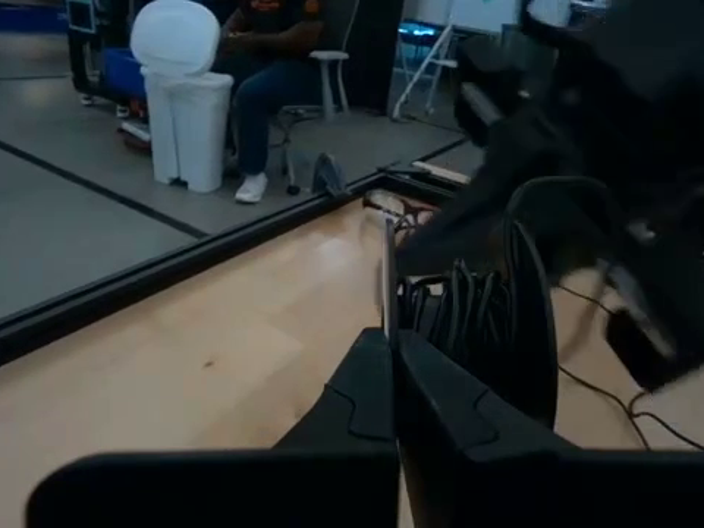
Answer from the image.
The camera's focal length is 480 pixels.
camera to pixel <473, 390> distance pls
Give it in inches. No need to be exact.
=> 3 inches
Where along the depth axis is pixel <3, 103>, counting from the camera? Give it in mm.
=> 3438 millimeters
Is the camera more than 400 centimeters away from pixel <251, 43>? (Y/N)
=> N
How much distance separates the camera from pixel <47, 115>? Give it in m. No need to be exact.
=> 3.36 meters
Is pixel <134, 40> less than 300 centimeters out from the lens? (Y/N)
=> Y
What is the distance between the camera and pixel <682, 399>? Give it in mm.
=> 345 millimeters
